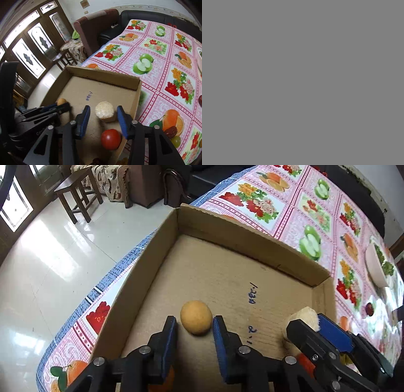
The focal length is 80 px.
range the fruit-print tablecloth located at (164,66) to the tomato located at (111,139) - 0.214m
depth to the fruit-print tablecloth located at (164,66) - 0.159m
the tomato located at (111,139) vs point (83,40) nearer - the tomato located at (111,139)
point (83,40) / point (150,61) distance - 1.224m
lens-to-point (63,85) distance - 0.214m
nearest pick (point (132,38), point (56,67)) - point (132,38)
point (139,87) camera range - 0.117m
